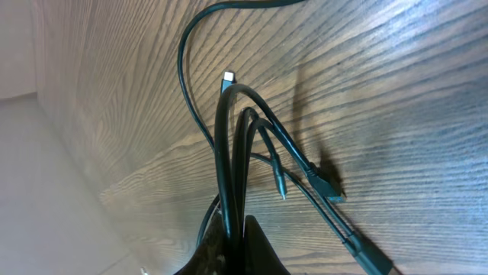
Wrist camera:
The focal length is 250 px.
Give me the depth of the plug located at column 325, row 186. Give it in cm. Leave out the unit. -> 19.1
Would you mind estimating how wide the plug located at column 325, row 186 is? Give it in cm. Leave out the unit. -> 1.8
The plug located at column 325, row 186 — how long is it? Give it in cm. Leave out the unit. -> 3.5
